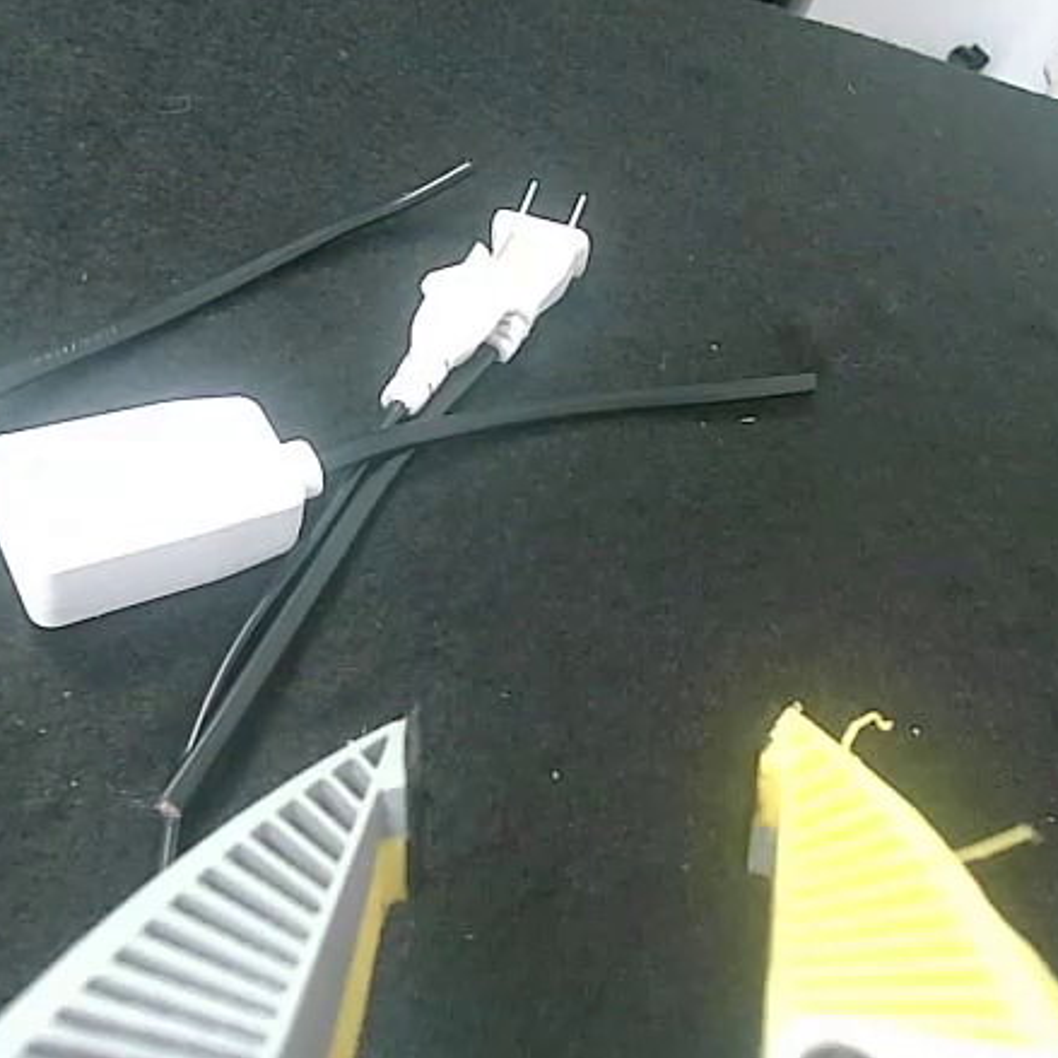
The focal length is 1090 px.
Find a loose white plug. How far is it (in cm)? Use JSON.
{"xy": [495, 290], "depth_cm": 24.9}
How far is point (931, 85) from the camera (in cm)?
37.7
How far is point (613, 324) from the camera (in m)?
0.270
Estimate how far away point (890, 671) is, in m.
0.233
